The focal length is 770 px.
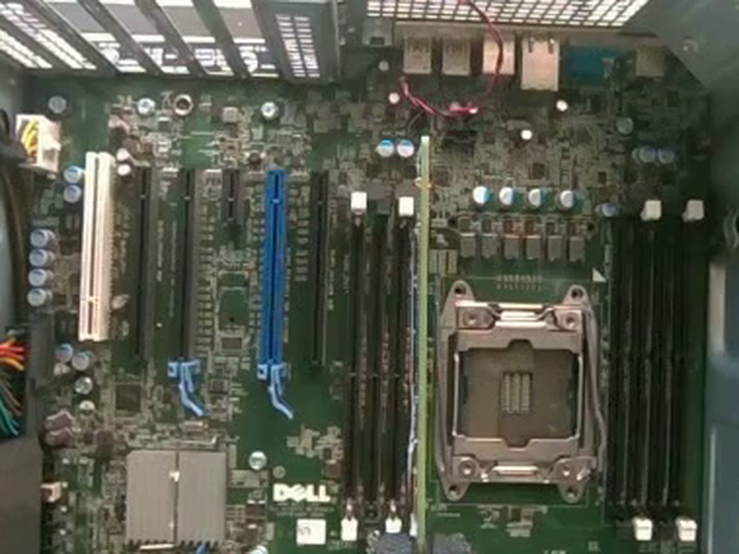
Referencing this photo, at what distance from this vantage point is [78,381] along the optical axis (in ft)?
1.18

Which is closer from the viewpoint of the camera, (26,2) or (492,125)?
(26,2)

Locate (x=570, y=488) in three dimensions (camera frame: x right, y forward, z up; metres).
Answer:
(0.095, 0.362, -0.100)

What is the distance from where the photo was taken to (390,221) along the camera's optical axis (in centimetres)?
35.8

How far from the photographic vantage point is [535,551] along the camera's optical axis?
1.189 feet

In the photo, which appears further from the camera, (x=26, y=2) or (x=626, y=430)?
(x=626, y=430)

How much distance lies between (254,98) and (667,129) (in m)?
0.20

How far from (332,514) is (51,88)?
0.24 meters

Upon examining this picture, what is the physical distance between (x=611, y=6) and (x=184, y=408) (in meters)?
0.26

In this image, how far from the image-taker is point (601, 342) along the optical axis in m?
0.36

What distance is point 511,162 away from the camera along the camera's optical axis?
36.6 cm

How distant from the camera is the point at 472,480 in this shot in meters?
0.36

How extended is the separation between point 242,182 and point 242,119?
3.1 centimetres

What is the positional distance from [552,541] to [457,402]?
0.265 ft

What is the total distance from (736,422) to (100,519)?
0.29 m

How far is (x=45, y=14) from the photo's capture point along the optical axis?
284mm

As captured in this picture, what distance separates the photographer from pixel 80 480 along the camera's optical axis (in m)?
0.36

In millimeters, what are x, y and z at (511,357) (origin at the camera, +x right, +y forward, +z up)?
(67, 361, -38)

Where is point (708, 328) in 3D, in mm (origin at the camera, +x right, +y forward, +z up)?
(162, 364, -25)

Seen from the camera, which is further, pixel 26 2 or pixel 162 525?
pixel 162 525

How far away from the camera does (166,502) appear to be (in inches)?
13.94
